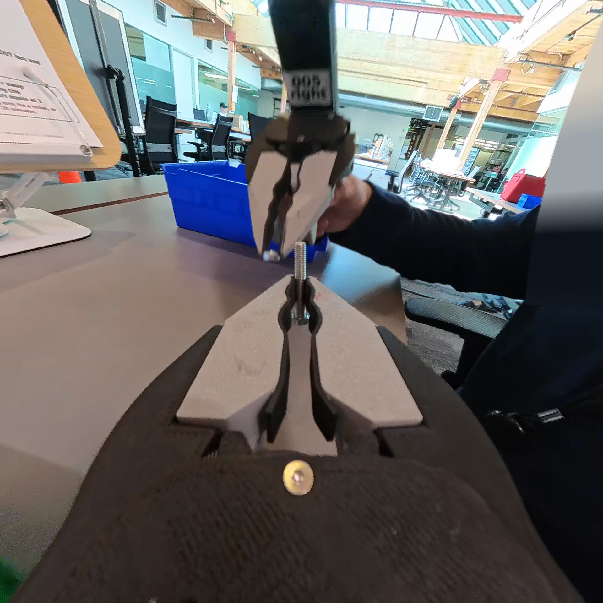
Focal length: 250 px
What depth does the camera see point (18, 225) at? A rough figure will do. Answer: approx. 36 cm
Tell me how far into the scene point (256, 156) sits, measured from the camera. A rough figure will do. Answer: approx. 21 cm
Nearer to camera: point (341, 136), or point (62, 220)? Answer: point (341, 136)
